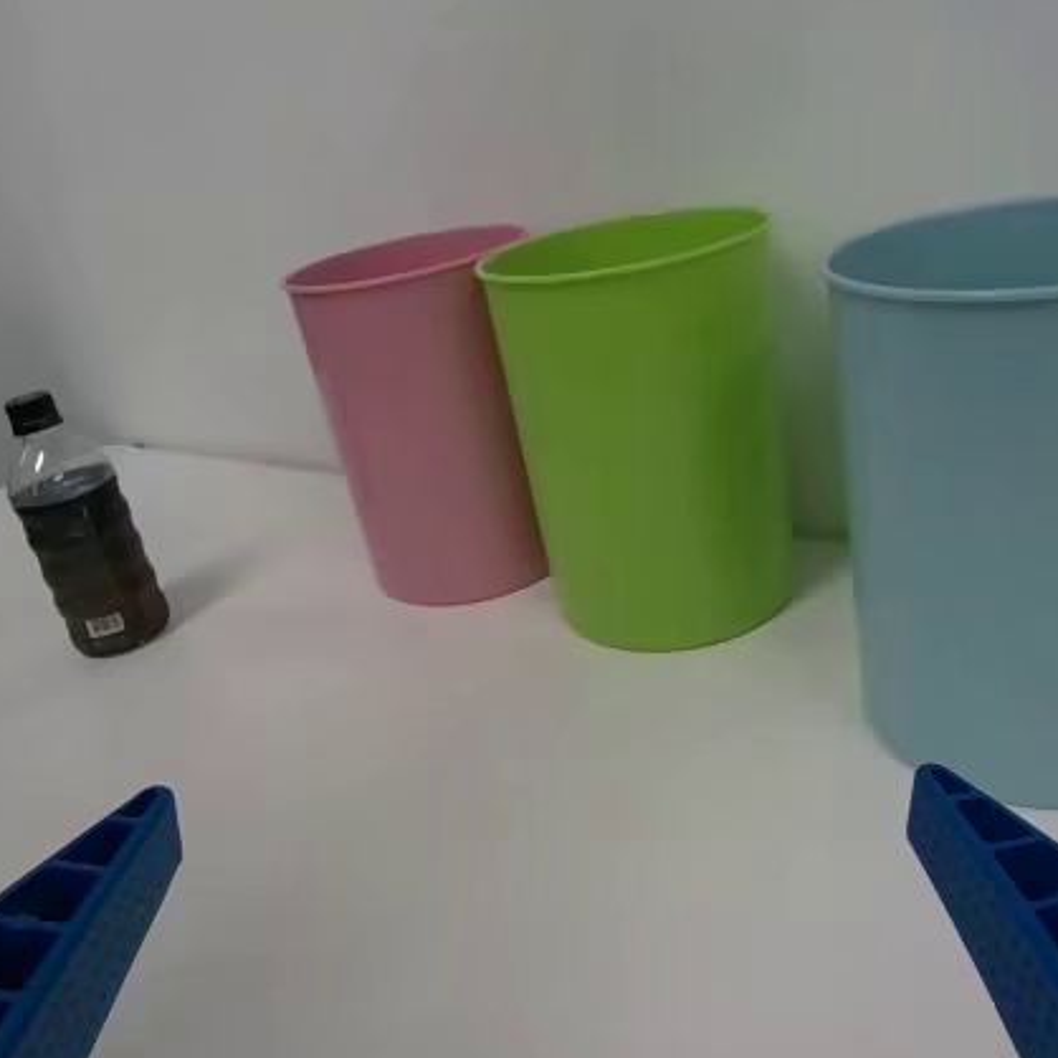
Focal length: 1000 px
Question: What's the grasp width for the bottle in mm?
Answer: around 65 mm

Question: What's the physical length of the bottle in mm?
Answer: around 180 mm

Question: How far is the light blue bin near (1018, 494) to the bottle near (84, 532) in mm?
Answer: around 536 mm

Question: Out of the light blue bin and the bottle, which is closer in?
Answer: the light blue bin

